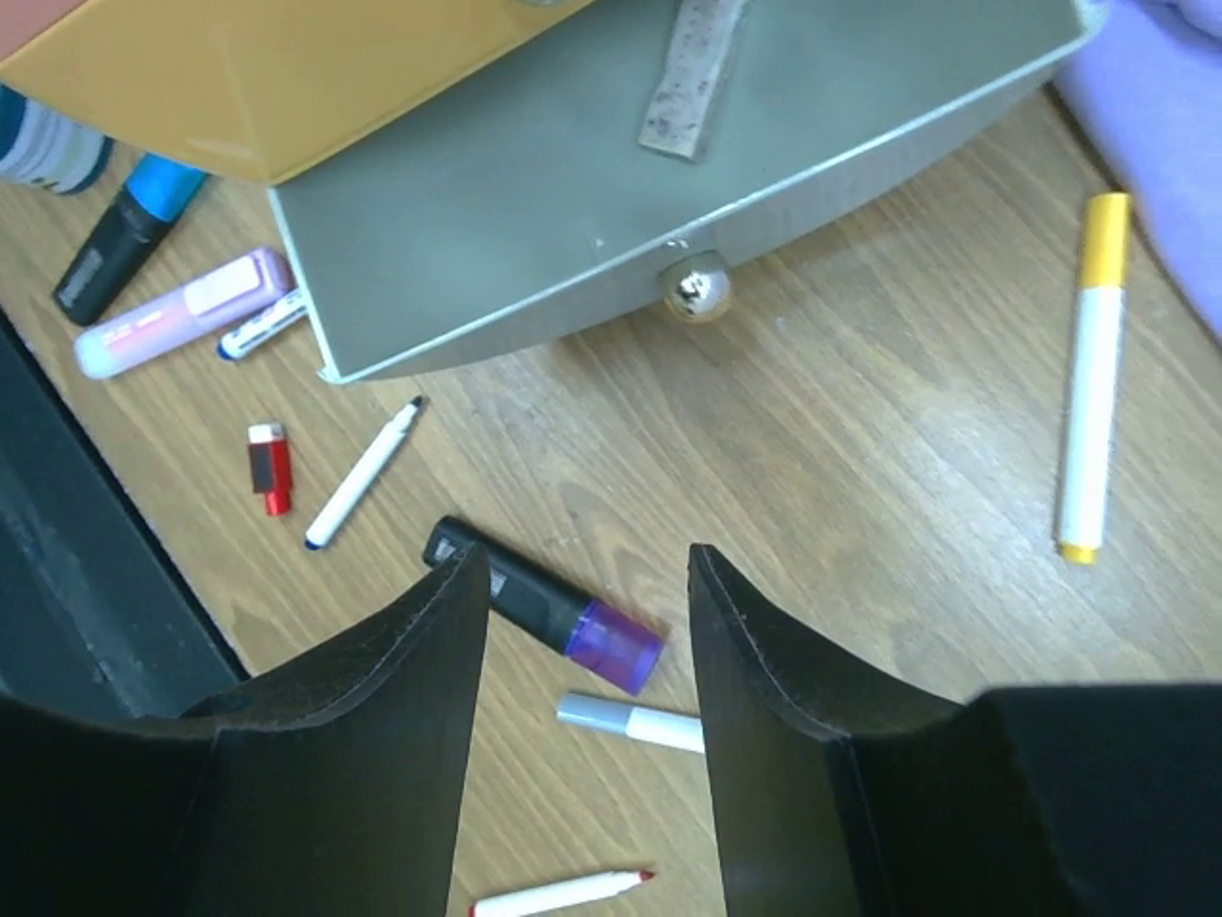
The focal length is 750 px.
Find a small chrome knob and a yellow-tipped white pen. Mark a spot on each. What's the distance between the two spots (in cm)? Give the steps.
Small chrome knob: at (694, 281), depth ≈ 22.2 cm
Yellow-tipped white pen: at (1104, 239), depth ≈ 24.3 cm
Difference across the image ≈ 13.8 cm
Depth difference = 24.3 − 22.2 = 2.1 cm
Distance = √(difference across the image² + depth difference²) = √(13.8² + 2.1²) = 14.0 cm
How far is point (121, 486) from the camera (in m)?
0.373
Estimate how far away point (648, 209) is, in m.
0.261
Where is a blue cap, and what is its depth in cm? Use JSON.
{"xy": [163, 186], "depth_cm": 32.9}
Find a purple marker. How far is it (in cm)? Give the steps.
Position in the image: (566, 619)
Edges: (430, 540), (651, 668)
Span in pixels = √((651 − 430)² + (668 − 540)²) = 255 px
True span ≈ 10.5 cm
Distance from the camera = focal length × true span / span in pixels = 750 × 10.5 / 255 = 30.9 cm
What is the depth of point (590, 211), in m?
0.266
